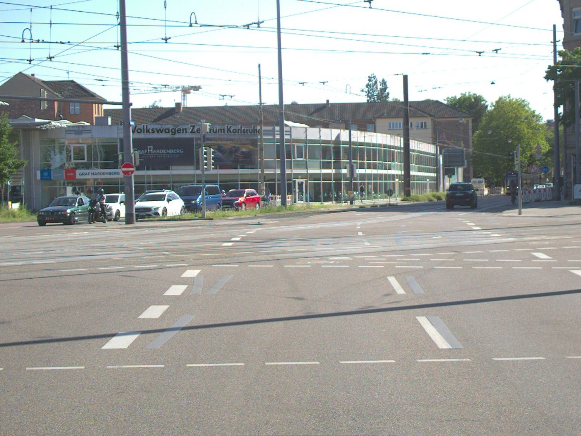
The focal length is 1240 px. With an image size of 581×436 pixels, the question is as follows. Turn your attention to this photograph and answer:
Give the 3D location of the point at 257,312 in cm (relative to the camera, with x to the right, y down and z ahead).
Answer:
(-42, 119, 1589)

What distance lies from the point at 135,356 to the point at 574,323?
5.56 m

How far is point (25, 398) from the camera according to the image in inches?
372

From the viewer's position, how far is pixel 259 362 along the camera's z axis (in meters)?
11.3

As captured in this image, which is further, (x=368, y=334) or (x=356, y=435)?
(x=368, y=334)

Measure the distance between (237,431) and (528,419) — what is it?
2044 millimetres

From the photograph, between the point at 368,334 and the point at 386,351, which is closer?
the point at 386,351

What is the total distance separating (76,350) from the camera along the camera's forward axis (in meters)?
12.3

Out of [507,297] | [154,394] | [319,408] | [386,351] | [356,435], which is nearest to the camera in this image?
[356,435]

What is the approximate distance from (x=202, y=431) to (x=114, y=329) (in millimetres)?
6329

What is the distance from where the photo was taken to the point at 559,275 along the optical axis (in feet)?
70.5

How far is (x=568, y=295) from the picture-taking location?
1833cm

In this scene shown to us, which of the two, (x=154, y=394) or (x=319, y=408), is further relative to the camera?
(x=154, y=394)

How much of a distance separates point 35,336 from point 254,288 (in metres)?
5.92

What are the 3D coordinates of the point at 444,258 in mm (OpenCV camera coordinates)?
(3144, 821, 25393)

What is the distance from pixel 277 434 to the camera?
26.0 ft

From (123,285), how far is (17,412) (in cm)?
1059

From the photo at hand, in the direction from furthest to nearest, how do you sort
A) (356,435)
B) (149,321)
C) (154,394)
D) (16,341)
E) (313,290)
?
1. (313,290)
2. (149,321)
3. (16,341)
4. (154,394)
5. (356,435)

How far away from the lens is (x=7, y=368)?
1112cm

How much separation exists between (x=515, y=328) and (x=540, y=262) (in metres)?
10.3

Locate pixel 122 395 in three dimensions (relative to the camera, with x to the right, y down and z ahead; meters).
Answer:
(-1.29, 1.35, 9.54)

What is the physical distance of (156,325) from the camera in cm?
1453

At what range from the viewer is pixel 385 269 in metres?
22.8
